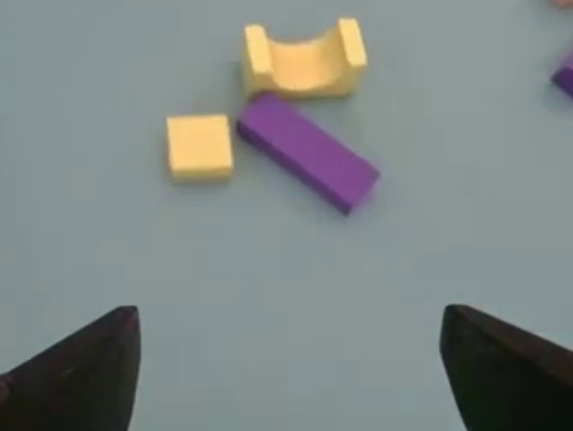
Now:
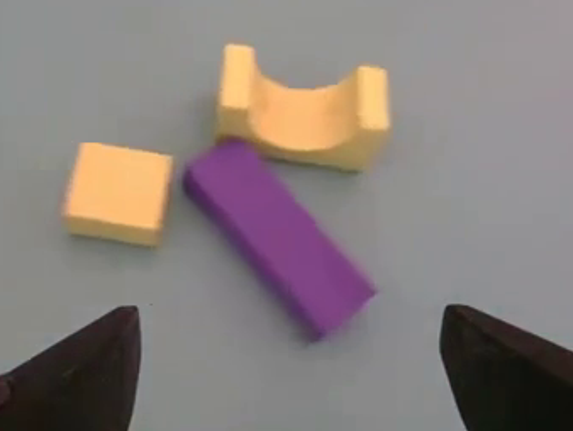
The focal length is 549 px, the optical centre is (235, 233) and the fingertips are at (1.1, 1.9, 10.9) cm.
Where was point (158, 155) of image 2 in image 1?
[217, 116]
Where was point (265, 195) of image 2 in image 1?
[293, 127]
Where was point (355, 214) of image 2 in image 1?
[355, 124]
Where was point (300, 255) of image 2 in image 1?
[326, 161]
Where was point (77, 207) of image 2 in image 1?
[177, 163]
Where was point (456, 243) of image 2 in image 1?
[429, 129]
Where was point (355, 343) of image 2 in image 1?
[372, 212]
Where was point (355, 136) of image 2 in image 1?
[345, 72]
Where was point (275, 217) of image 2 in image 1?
[304, 140]
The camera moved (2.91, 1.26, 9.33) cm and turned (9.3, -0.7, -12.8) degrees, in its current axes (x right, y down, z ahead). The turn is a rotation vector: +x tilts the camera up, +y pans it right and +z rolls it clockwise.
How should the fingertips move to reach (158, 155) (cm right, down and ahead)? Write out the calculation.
In image 1: (217, 116)
Lens distortion: small
With the camera's turn undone = (217, 116) rotated by (-9.3, 0.7, 12.8) degrees = (240, 206)
Disparity in x = 240 − 158 = 82 px
Pixels from centre = 240 − 235 = 5 px
Depth = (focal length × move right − pixels from centre × move ahead) / disparity = (549 × 2.91 − 5 × 9.33) / 82 = (1597.59 − 46.65) / 82 = 1550.94 / 82 = 18.9 cm
Right of the camera = (x − centre x) × depth / focal length = (158 − 235) × 18.9 / 549 = -2.7 cm
Down from the camera = (y − centre y) × depth / focal length = (155 − 233) × 18.9 / 549 = -2.7 cm
Offset = (right, down, depth) − fingertips = (-2.7, -2.7, 18.9) − (1.1, 1.9, 10.9) = (-3.8, -4.6, 8.0) cm
If I closed now, would that point be between the fingertips? no
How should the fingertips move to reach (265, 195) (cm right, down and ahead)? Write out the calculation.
In image 1: (293, 127)
Lens distortion: small
With the camera's turn undone = (293, 127) rotated by (-9.3, 0.7, 12.8) degrees = (311, 232)
Disparity in x = 311 − 265 = 46 px
Pixels from centre = 311 − 235 = 76 px
Depth = (focal length × move right − pixels from centre × move ahead) / disparity = (549 × 2.91 − 76 × 9.33) / 46 = (1597.59 − 709.08) / 46 = 888.51 / 46 = 19.3 cm
Right of the camera = (x − centre x) × depth / focal length = (265 − 235) × 19.3 / 549 = 1.1 cm
Down from the camera = (y − centre y) × depth / focal length = (195 − 233) × 19.3 / 549 = -1.3 cm
Offset = (right, down, depth) − fingertips = (1.1, -1.3, 19.3) − (1.1, 1.9, 10.9) = (0.0, -3.2, 8.4) cm
If I closed now, would that point be between the fingertips? no
